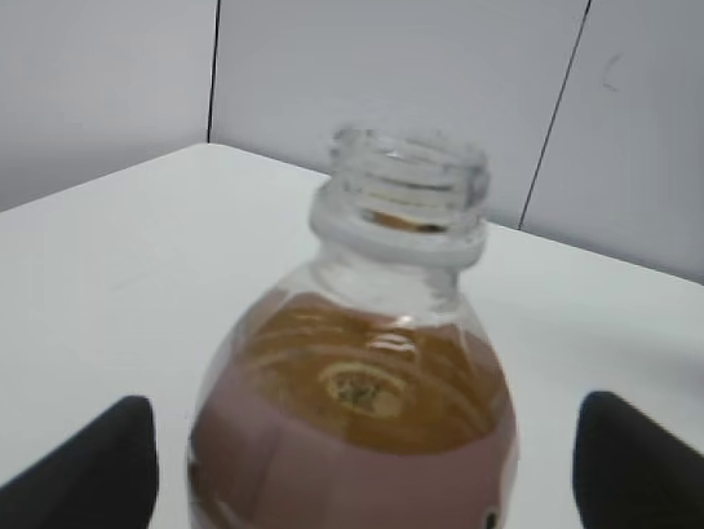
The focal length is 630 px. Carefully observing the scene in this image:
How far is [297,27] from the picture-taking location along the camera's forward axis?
2.380ft

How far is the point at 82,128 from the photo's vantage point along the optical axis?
25.42 inches

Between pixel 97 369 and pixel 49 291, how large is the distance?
0.095 meters

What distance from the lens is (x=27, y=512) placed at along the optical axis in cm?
8.0

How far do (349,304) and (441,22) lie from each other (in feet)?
1.137

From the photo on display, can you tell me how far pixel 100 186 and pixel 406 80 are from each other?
33.9 centimetres

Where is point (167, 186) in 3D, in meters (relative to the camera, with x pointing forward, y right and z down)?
(0.637, -0.185, -0.078)

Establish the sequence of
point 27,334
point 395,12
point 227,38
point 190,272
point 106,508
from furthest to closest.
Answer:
point 227,38 → point 395,12 → point 190,272 → point 27,334 → point 106,508

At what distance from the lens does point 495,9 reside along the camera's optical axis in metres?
0.639

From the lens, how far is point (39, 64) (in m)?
0.577

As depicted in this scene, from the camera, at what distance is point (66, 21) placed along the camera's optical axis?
1.920 ft

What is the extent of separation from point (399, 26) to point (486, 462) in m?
0.491

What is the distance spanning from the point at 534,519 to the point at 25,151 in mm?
534

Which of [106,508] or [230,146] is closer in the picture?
[106,508]

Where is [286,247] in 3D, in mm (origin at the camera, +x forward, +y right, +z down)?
(563, -59, -15)

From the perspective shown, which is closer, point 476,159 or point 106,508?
point 106,508

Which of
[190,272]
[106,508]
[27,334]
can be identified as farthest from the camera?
[190,272]

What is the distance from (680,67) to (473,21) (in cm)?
20.2

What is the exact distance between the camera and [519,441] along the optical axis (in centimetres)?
38.0

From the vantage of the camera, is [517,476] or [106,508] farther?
[517,476]

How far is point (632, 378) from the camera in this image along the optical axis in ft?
1.538

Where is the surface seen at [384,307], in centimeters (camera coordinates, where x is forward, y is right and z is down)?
(49.4, 2.5, 3.3)

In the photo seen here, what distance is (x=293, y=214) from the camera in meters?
0.633
